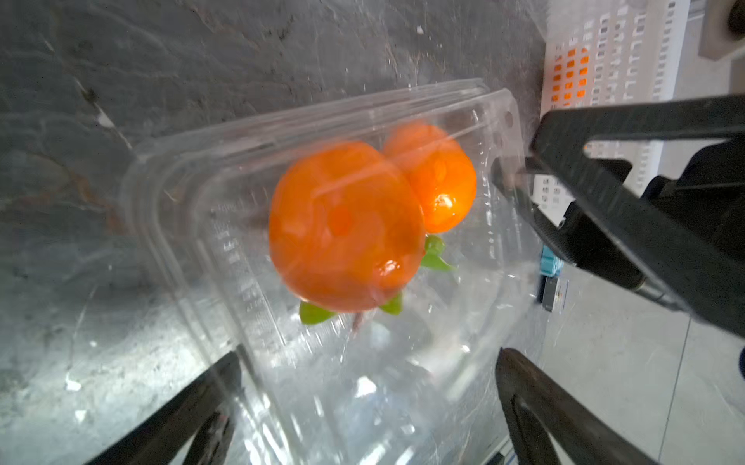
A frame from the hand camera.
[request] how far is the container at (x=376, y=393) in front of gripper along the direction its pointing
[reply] 6.8 cm
